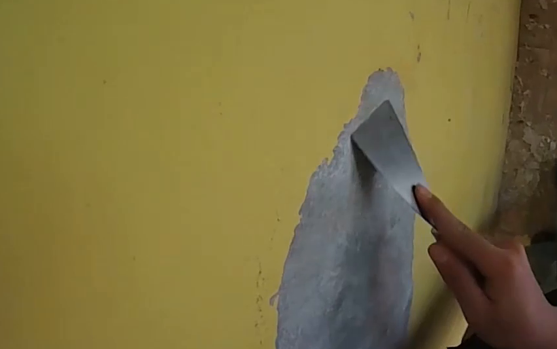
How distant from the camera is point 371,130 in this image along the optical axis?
0.872ft

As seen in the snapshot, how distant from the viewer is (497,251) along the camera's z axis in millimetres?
253

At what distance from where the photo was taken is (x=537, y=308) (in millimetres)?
243

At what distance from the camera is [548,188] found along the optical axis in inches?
43.37

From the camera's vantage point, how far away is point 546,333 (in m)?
0.234

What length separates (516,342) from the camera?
24.4 centimetres
